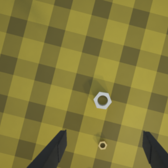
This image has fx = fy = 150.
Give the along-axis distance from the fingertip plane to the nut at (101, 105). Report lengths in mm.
64 millimetres.
